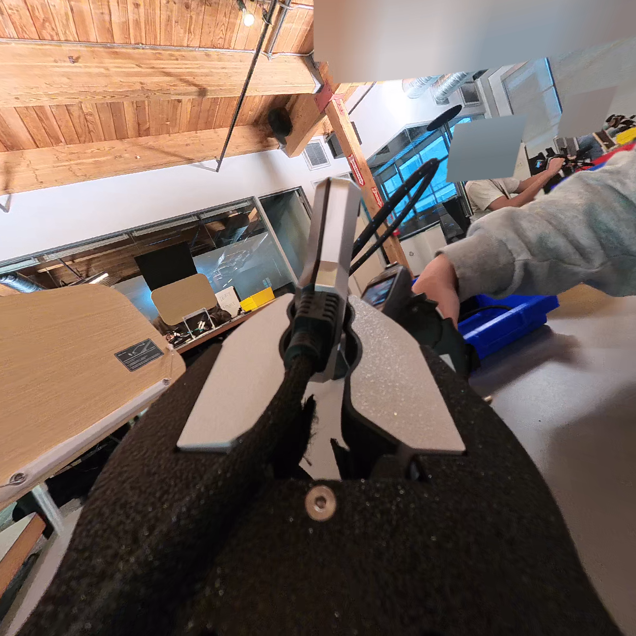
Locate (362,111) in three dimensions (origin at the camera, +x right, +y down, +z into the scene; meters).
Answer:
(0.779, -3.632, 4.700)

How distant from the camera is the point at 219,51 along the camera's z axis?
2.841 metres

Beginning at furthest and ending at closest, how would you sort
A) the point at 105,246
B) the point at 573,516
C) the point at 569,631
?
the point at 105,246
the point at 573,516
the point at 569,631

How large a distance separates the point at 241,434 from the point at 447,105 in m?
6.771

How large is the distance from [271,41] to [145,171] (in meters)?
2.176

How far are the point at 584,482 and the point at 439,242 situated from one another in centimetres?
507.4

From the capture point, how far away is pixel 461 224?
211.3 cm

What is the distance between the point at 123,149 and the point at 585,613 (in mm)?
4683

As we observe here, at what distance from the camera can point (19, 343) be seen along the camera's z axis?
1.138 feet

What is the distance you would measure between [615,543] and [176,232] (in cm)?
444.7

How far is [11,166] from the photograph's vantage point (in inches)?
111.51

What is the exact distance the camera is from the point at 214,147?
3.959m

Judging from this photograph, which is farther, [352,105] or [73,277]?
[352,105]

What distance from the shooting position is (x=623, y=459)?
0.201m

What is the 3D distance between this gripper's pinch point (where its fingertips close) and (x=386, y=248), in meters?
4.178

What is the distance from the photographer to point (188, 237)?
3869 mm

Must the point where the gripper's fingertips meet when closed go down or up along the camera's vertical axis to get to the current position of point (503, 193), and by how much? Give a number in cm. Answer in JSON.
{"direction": "up", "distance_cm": 95.5}

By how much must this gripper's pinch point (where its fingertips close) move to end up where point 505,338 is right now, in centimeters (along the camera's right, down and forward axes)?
(27.4, 3.9, 24.7)

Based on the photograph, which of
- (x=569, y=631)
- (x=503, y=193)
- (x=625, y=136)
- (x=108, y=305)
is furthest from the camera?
(x=625, y=136)

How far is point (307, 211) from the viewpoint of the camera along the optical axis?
195.92 inches

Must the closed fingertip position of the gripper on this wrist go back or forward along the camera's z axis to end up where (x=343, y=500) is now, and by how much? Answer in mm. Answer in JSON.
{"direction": "back", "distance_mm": 94}

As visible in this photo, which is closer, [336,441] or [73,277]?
[336,441]

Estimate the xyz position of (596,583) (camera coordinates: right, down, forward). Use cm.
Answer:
(15.8, 15.1, 15.1)

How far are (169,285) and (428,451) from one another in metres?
1.802

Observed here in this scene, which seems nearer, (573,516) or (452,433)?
(452,433)

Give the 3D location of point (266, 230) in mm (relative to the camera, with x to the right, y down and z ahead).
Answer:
(-857, -1461, 4467)

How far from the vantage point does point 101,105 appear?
2822 mm
